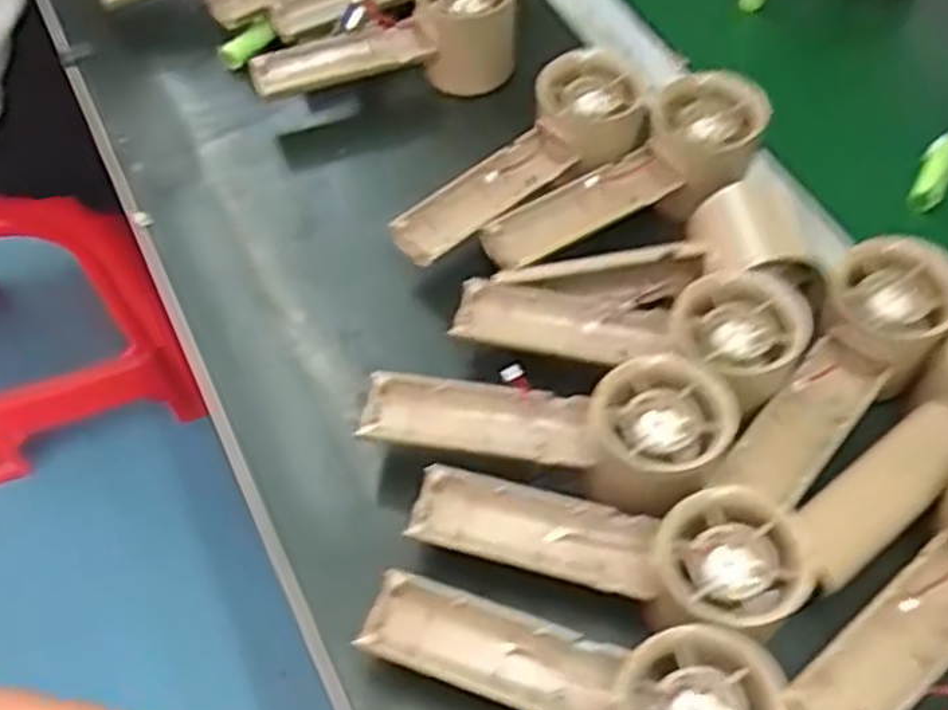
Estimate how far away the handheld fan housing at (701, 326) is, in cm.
42.3
